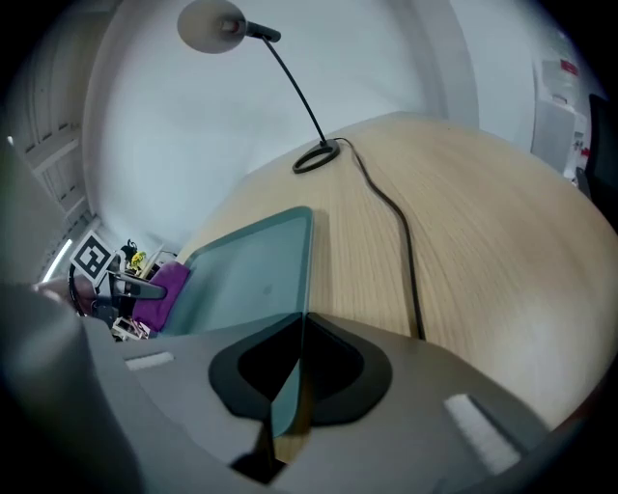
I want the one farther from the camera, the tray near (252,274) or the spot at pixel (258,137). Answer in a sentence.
The spot at pixel (258,137) lies farther out.

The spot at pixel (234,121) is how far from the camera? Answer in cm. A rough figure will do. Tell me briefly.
Approximately 60cm.

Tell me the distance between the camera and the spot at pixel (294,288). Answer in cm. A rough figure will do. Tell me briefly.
Looks like 13cm.

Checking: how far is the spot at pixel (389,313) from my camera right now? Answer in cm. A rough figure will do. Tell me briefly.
Roughly 8cm.

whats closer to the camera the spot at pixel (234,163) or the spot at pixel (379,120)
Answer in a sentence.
The spot at pixel (379,120) is closer to the camera.

